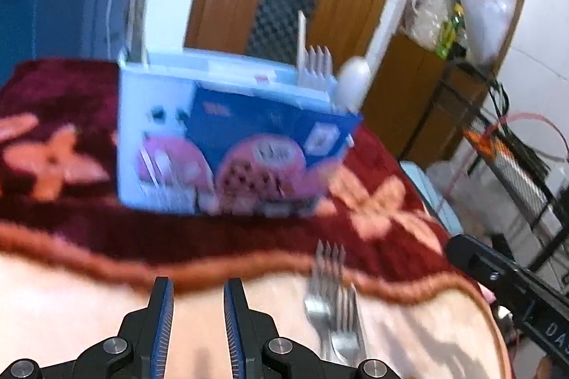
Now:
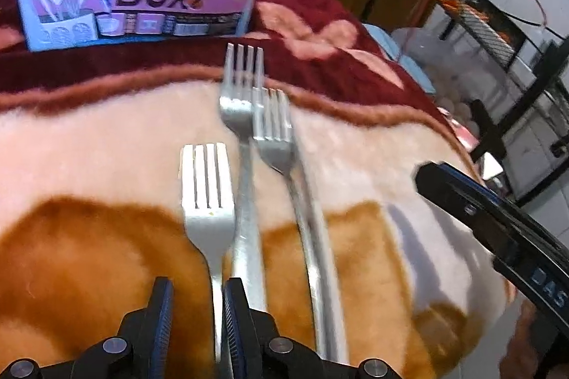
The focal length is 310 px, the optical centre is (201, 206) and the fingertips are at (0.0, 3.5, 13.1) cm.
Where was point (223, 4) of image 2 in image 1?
[309, 188]
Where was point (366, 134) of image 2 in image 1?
[411, 314]
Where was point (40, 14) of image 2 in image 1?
[142, 175]
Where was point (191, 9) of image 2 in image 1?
[284, 195]
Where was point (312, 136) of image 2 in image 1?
[372, 326]
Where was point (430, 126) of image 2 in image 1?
[461, 289]
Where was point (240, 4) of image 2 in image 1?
[323, 188]
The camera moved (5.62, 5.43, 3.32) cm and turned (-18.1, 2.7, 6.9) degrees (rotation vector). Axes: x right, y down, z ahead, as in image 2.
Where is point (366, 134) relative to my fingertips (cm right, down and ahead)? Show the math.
Same point in image 1: (411, 314)
Lens distortion: too large to triangulate
Depth by eye ~ 19.8 cm
Right of the camera ~ 12.0 cm
Down from the camera ~ -5.2 cm
From the fingertips = (right, down, depth) - fingertips = (12.0, -5.2, 19.8) - (0.0, 3.5, 13.1) = (12.0, -8.7, 6.7) cm
Between the fingers? no
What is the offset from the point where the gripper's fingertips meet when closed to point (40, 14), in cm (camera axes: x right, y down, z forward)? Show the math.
Same point in image 1: (142, 175)
Lens distortion: too large to triangulate
Depth by eye ~ 16.9 cm
Right of the camera ~ -11.5 cm
Down from the camera ~ -13.8 cm
From the fingertips = (right, down, depth) - fingertips = (-11.5, -13.8, 16.9) - (0.0, 3.5, 13.1) = (-11.5, -17.3, 3.8) cm
Between the fingers? no
